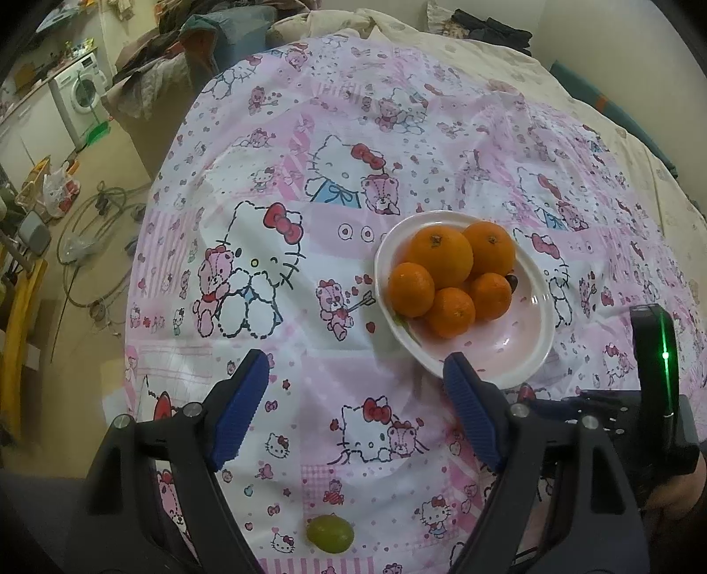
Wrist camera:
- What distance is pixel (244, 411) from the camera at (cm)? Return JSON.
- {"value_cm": 8.3}
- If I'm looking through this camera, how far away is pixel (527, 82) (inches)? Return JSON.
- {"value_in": 27.9}
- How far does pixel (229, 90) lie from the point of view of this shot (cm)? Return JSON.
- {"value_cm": 28.6}
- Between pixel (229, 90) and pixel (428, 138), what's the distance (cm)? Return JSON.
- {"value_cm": 30.8}
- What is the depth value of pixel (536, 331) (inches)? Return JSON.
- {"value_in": 9.0}
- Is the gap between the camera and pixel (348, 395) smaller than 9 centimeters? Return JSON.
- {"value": false}
